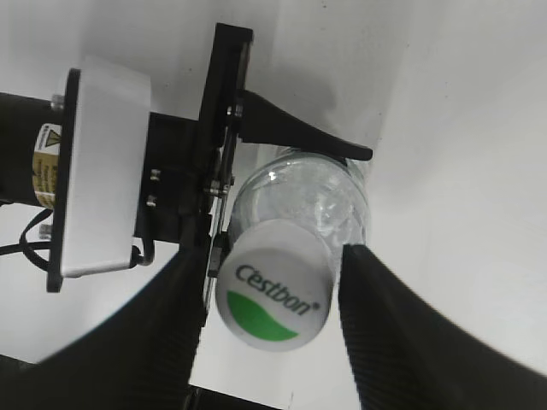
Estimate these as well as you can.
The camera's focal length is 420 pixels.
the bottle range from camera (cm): 11
